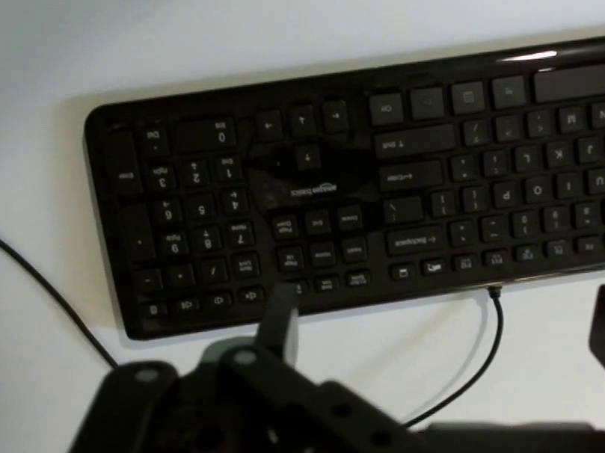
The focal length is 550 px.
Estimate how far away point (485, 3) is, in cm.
32.0
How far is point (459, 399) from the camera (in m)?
0.373
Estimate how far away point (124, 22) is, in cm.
30.9
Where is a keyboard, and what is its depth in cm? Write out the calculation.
Location: (432, 177)
Edge pixels: (446, 59), (480, 286)
Apparent span = √((480 − 446)² + (286 − 59)²) = 230 px
Real span ≈ 13.6 cm
Distance from the camera = focal length × real span ÷ apparent span = 550 × 13.6 ÷ 230 = 32.5 cm
